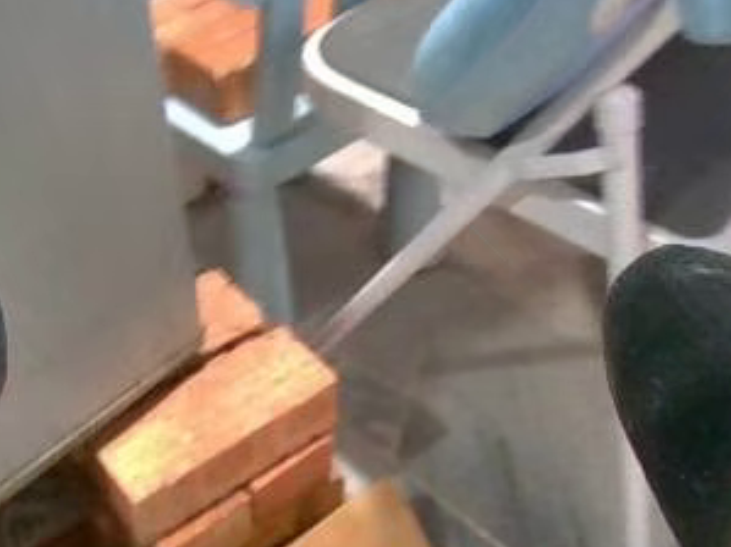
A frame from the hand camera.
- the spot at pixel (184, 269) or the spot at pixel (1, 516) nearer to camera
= spot at pixel (184, 269)
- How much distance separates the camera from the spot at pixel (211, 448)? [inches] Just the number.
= 32.9
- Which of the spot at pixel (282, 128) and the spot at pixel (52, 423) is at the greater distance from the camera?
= spot at pixel (282, 128)
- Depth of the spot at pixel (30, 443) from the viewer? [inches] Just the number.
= 29.6
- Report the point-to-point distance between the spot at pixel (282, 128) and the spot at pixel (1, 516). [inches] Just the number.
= 18.6
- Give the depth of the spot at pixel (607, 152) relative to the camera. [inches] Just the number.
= 28.0
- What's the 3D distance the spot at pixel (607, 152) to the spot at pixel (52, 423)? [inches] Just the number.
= 18.1
